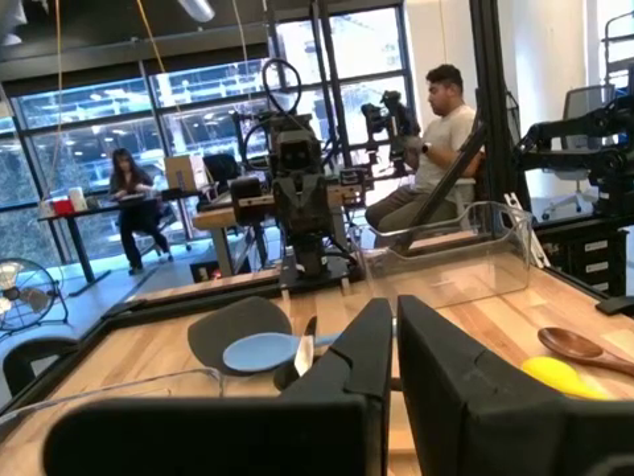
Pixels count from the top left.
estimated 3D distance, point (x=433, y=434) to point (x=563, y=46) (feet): 15
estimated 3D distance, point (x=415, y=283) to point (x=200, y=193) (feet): 12
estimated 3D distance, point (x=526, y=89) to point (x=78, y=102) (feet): 14
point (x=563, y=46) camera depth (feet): 12
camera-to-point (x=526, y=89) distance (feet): 12
